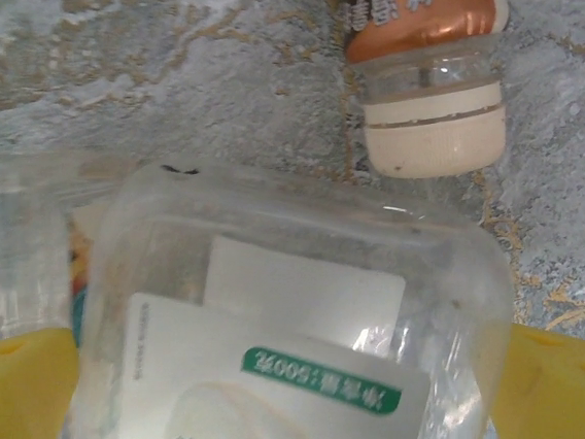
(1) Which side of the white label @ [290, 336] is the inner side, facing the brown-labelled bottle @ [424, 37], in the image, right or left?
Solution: right
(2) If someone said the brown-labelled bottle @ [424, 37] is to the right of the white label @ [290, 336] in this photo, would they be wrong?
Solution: no
